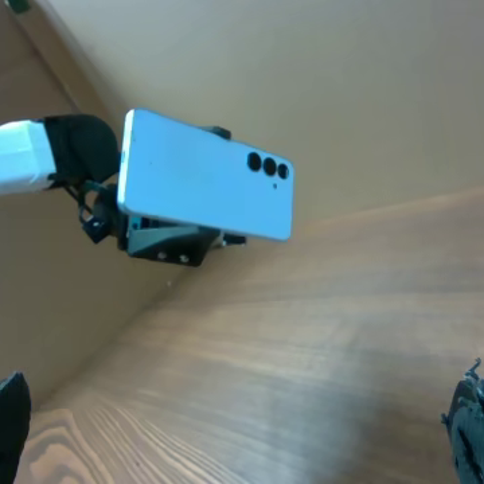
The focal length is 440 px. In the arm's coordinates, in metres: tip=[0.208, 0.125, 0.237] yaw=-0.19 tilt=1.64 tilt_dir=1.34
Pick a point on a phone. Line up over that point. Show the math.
Phone: pixel (200, 180)
Where the gripper would land: below the picture
Offset right in the picture: about -0.025 m
Offset up in the picture: about 0.224 m
Picture right, in the arm's axes = (cos(yaw), sin(yaw)) = (cos(-0.19), sin(-0.19)) = (0.982, -0.189)
Picture up, in the arm's axes = (-sin(yaw), cos(yaw)) = (0.189, 0.982)
Move = offset right * picture right + offset up * picture up = -0.025 * (0.982, -0.189) + 0.224 * (0.189, 0.982) = (0.018, 0.225) m
New position = tip + move = (0.208, 0.125) + (0.018, 0.225) = (0.226, 0.350) m
Distance to move = sqrt(0.018^2 + 0.225^2) = 0.226 m
Already lined up (within 0.02 m)? 0.226 >= 0.02, so no
